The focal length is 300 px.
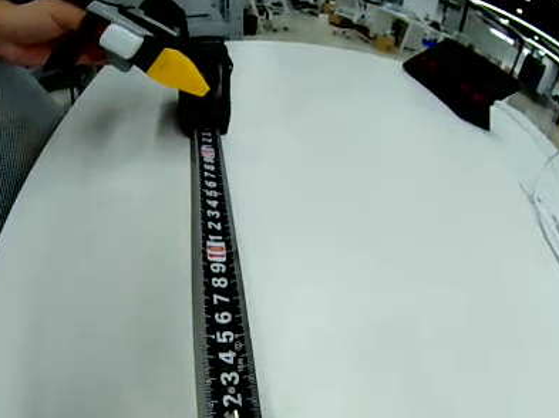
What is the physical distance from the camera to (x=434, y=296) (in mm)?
172

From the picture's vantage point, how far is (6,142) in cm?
21.4

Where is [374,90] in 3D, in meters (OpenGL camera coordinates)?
(0.139, 0.177, -0.399)

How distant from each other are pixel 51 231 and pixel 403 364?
0.242 metres

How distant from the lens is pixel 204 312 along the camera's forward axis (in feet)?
0.445

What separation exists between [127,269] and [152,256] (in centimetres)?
1.7

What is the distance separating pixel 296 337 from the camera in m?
0.142

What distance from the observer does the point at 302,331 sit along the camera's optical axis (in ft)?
0.473

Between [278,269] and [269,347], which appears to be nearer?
[269,347]

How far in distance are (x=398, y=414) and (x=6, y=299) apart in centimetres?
24.4

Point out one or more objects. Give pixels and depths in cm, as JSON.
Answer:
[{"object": "case", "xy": [209, 100], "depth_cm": 24.2}, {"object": "blade", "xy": [221, 287], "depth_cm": 14.8}]

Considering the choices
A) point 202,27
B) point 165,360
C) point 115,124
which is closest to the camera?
point 165,360

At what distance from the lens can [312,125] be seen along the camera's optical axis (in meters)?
0.289

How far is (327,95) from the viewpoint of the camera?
0.350 meters

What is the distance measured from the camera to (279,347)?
137 mm

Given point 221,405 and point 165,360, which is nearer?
point 221,405

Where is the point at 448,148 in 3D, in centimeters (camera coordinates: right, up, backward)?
(20.3, 8.3, -31.9)

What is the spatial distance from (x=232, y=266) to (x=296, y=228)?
0.172 ft
